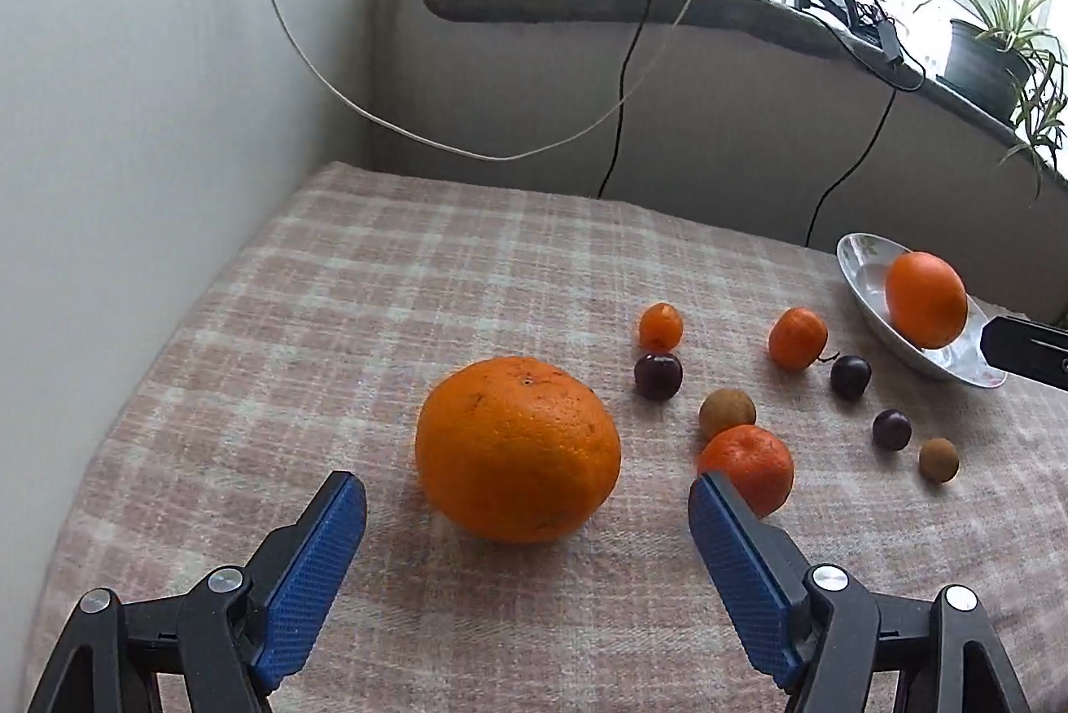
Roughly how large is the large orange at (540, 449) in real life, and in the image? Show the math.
Actual size ≈ 6.8 cm
Opposite edges: (415, 449), (620, 449)
Size in pixels = 620 − 415 = 205 px
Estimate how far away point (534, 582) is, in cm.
16.6
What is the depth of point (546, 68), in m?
0.431
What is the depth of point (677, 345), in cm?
27.2
